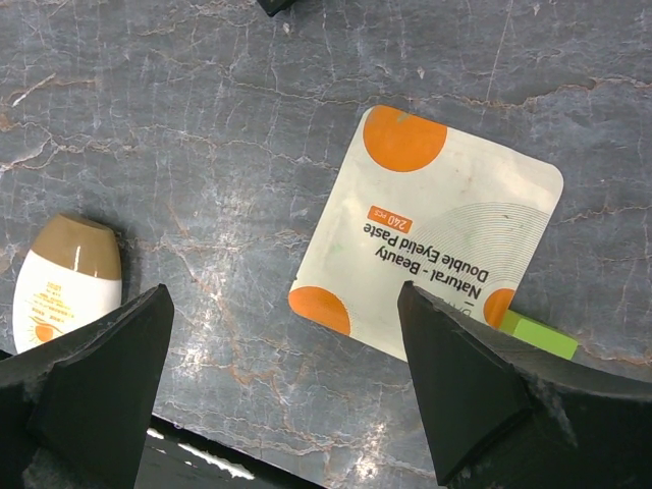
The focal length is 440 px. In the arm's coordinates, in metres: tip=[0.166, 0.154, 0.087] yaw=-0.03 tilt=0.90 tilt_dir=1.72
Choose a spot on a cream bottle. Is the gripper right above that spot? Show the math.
Cream bottle: pixel (67, 284)
Spot straight below the gripper: (319, 277)
Error right in the image ≈ -0.129 m
Error up in the image ≈ -0.005 m
Image right, in the arm's axes = (cos(yaw), sin(yaw)) = (cos(-0.03), sin(-0.03)) = (1.000, -0.030)
Image up, in the arm's axes = (-sin(yaw), cos(yaw)) = (0.030, 1.000)
Move = error right * image right + error up * image up = -0.129 * (1.000, -0.030) + (-0.005) * (0.030, 1.000) = (-0.129, -0.001) m
New position = tip + move = (0.166, 0.154) + (-0.129, -0.001) = (0.037, 0.153) m
Length of the move = sqrt((-0.129)^2 + (-0.001)^2) = 0.129 m
Lined up (within 0.02 m)? 0.129 >= 0.02, so no
